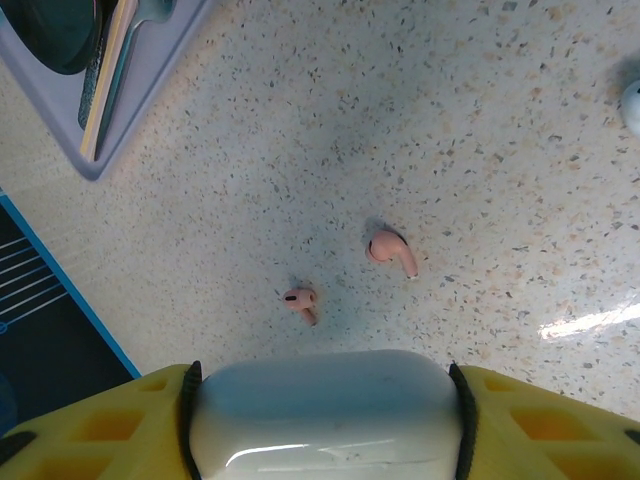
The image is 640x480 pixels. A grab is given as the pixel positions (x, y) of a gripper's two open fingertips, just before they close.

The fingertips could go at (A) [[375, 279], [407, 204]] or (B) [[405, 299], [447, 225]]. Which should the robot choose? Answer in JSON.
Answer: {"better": "A", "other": "slips"}

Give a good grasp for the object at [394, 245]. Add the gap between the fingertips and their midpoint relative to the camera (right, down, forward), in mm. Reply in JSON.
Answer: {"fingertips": [[371, 271], [412, 216]], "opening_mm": 47, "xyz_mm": [38, 1, 215]}

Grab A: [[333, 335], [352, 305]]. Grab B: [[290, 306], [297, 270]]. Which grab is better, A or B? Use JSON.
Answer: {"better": "B", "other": "misses"}

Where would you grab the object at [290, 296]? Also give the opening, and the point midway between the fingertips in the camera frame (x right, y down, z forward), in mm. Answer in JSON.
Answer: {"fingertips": [[301, 275], [305, 314]], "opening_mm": 34, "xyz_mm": [-13, 36, 275]}

